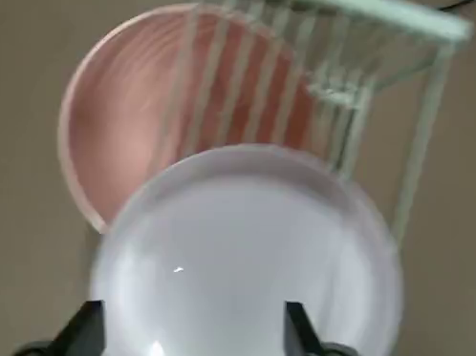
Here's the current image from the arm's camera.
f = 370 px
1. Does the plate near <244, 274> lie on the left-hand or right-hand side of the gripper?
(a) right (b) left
a
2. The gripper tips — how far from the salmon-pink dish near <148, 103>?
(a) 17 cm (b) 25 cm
b
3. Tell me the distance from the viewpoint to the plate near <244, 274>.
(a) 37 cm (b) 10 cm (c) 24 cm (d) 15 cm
c
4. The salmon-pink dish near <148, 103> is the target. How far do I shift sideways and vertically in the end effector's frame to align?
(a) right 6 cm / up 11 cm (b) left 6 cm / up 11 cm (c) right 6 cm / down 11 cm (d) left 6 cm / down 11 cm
b
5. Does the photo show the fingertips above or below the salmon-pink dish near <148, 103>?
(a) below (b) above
a
